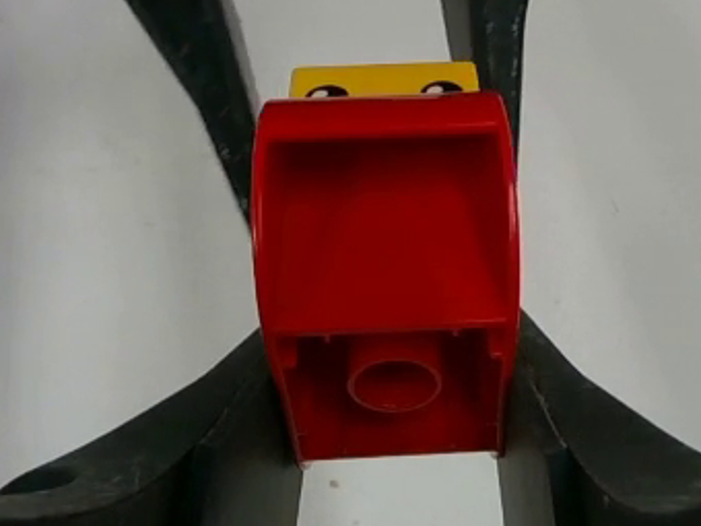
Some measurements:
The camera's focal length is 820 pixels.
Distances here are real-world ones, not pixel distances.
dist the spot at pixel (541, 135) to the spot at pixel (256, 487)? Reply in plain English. The distance separating the spot at pixel (541, 135) and the spot at pixel (256, 487) is roughly 499mm.
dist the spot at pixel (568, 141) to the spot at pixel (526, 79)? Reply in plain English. The distance separating the spot at pixel (568, 141) and the spot at pixel (526, 79) is roughly 63mm.
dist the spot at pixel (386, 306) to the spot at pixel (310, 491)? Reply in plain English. The distance separating the spot at pixel (386, 306) and the spot at pixel (310, 491) is roughly 383mm.
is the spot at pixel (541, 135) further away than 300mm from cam yep
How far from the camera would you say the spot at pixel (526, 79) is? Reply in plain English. The range from the camera to the spot at pixel (526, 79) is 588mm.
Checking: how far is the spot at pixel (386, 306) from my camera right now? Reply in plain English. The spot at pixel (386, 306) appears at a camera distance of 103mm.
